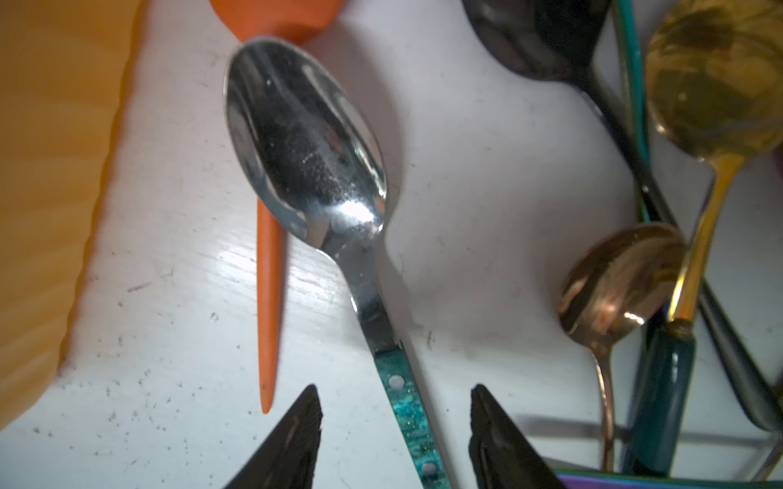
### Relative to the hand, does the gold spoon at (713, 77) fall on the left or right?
Right.

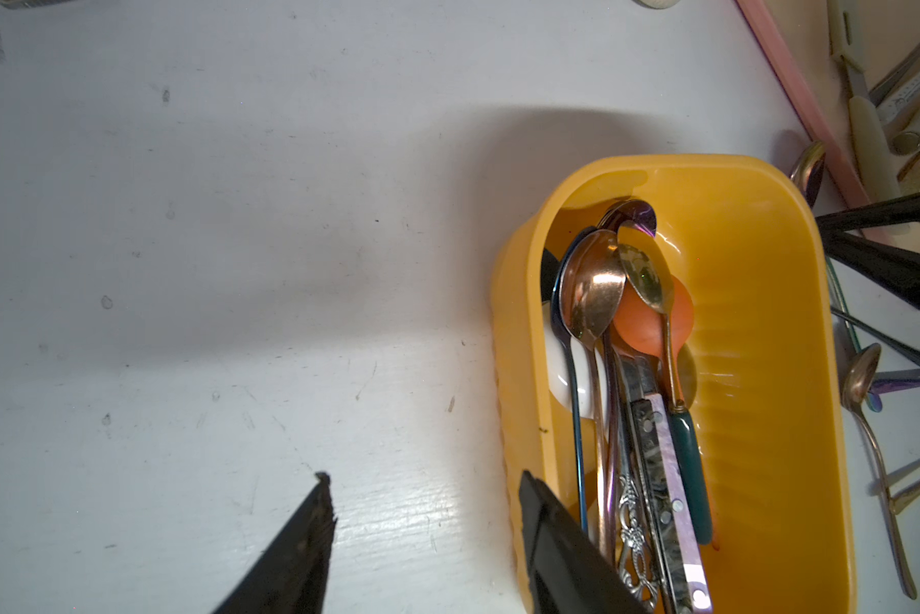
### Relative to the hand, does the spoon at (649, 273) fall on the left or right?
Right.

